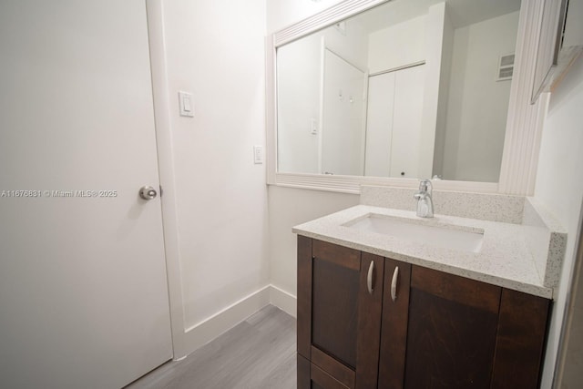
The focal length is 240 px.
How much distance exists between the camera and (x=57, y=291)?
0.93 m

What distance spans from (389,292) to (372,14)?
1.39 m

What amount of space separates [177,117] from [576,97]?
1.38 m

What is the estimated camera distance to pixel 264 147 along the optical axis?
171 cm

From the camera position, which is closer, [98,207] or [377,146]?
[98,207]

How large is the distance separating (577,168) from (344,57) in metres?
1.38

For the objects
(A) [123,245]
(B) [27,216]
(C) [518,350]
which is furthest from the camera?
(A) [123,245]

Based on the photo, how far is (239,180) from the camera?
156 cm

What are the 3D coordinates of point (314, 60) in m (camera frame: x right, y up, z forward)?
(0.16, 0.91, 1.61)

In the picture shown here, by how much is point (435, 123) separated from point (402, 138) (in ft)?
0.59

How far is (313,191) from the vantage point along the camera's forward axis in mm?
1523

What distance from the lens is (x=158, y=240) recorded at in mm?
1203

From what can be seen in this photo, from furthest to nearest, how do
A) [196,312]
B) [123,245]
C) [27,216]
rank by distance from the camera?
1. [196,312]
2. [123,245]
3. [27,216]

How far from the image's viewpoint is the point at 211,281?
146 cm

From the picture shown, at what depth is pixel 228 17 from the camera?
54.4 inches

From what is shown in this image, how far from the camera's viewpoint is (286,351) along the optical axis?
55.2 inches

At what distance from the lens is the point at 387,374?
713 mm

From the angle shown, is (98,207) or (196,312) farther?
(196,312)

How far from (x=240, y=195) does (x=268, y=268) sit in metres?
0.66

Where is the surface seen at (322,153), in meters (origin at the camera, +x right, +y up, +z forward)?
(0.22, 0.29, 1.66)

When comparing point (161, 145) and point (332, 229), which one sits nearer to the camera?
point (332, 229)

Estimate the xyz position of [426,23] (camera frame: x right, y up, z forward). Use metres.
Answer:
(0.66, 0.84, 1.15)

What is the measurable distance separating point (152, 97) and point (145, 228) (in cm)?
63
